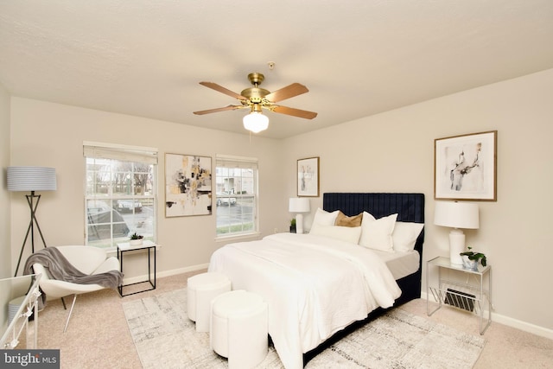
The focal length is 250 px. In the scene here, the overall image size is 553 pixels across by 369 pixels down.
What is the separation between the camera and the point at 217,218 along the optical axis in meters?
4.80

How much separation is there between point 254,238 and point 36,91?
13.1 feet

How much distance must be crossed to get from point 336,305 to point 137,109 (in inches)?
142

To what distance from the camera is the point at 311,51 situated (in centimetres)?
207

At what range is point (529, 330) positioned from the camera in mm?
2516

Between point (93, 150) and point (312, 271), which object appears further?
point (93, 150)

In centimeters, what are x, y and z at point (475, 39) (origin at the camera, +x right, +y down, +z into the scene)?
(155, -113, 192)

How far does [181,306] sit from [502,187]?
3.97m

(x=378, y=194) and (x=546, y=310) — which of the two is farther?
(x=378, y=194)

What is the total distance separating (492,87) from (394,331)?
2858mm

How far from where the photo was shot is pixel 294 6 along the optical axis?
1.56 meters

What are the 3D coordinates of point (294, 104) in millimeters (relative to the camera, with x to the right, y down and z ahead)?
(237, -1074, 3289)

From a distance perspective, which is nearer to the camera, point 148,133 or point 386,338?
point 386,338

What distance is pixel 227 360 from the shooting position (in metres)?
2.09

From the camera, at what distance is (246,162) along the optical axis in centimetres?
518

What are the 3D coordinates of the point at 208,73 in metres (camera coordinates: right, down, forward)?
(-0.67, -1.10, 2.43)

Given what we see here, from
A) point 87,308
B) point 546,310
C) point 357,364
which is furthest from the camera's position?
point 87,308

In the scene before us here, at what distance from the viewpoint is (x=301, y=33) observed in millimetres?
1830

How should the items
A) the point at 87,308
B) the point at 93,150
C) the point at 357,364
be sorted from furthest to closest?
the point at 93,150 → the point at 87,308 → the point at 357,364

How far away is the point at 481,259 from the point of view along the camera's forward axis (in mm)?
2689

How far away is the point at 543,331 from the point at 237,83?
4.00 m

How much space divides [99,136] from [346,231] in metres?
3.83

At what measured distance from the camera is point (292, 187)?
5422mm
